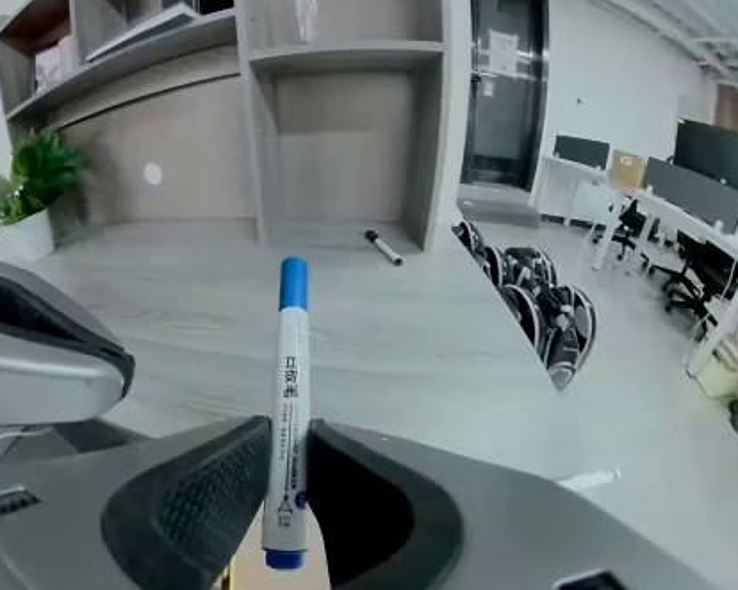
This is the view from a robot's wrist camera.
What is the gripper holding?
It is holding a white marker with a blue cap.

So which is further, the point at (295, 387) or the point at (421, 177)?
The point at (421, 177).

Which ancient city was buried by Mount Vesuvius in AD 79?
Pompeii was buried by the eruption of Mount Vesuvius in AD 79.

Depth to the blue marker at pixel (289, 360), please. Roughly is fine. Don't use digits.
Twelve centimetres.

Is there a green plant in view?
Yes, on the left.

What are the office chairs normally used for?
They are used for sitting at a desk.

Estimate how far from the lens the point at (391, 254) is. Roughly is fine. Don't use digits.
Thirty-eight centimetres.

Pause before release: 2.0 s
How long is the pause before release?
The pause before release is 2.0 s.

